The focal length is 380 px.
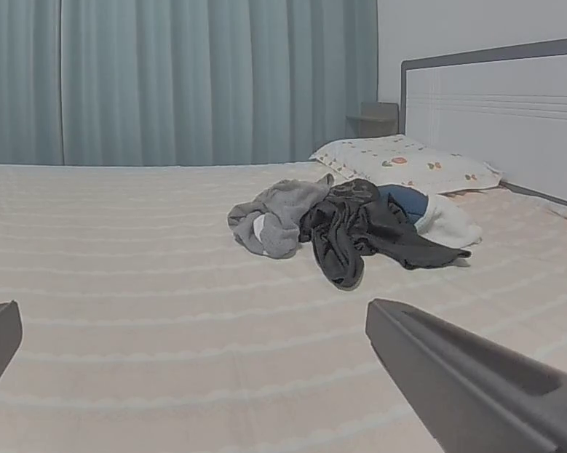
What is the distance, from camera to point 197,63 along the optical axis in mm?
1712

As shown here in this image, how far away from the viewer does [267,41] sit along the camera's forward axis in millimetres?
1761

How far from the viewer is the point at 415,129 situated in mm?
1647

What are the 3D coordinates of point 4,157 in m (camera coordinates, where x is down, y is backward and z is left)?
(-0.300, -1.617, 1.462)

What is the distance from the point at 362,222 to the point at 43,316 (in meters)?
0.64

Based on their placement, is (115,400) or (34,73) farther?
(34,73)

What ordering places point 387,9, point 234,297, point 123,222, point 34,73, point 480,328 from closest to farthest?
point 480,328 → point 234,297 → point 123,222 → point 34,73 → point 387,9

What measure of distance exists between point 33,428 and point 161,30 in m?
1.79

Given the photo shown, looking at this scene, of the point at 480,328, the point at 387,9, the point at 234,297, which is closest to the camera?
the point at 480,328

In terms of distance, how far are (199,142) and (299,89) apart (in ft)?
1.96

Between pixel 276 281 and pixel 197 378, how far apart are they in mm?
260

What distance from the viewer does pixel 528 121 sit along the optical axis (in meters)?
1.05

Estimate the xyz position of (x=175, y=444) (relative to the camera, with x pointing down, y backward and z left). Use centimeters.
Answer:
(20.8, -33.3, 8.8)

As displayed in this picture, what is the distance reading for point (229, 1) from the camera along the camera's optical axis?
1644 mm

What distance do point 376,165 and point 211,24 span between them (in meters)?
1.12

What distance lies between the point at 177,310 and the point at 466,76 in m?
1.28

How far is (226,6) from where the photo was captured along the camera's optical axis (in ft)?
5.41

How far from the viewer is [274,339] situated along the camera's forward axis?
1.673 ft

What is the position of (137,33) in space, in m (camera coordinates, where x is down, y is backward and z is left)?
(-0.940, -1.585, 0.698)

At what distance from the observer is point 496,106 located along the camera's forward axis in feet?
3.83

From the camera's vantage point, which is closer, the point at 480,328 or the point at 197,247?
the point at 480,328

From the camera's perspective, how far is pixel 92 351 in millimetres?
433

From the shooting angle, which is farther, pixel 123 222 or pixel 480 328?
pixel 123 222
